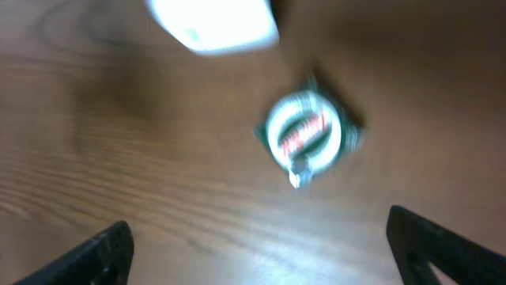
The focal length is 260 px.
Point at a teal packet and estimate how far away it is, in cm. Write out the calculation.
Location: (310, 131)
Endpoints: (274, 156), (346, 101)
Size in the image = √((346 − 274)² + (156 − 101)²) = 91 px
True size ≈ 6.9 cm
Distance = focal length × true size / size in the image = 260 × 6.9 / 91 = 19.7 cm
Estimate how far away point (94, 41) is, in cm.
29.0
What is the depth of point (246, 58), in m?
0.220
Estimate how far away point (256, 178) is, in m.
0.225
